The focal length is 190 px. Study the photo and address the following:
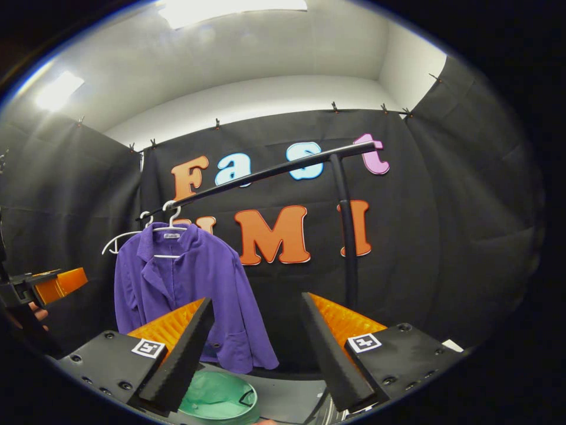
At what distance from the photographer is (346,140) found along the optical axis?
3.323ft

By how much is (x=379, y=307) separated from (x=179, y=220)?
1.31 m

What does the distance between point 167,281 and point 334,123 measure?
127.9 cm

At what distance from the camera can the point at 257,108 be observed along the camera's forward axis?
1864mm

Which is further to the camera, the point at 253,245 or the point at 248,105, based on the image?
the point at 248,105

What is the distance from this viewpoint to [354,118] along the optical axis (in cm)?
104.1

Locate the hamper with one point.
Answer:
[219, 398]

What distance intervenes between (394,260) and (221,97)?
2.62 metres

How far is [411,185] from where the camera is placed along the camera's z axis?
897mm

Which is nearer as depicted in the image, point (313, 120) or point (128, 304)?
point (128, 304)

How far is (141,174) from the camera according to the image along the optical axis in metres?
1.15

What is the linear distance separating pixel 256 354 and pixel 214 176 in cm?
105.9

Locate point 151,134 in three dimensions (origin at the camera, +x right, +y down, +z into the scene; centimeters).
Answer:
(-175.4, -126.7, 192.7)

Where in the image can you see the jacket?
(191, 289)

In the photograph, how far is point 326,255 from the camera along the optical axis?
91.1 centimetres

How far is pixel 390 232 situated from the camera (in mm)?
877

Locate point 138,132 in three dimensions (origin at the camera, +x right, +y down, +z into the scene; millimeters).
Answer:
(-2100, -1421, 1977)

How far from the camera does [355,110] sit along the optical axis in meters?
1.06

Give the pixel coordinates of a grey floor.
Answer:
(285, 398)
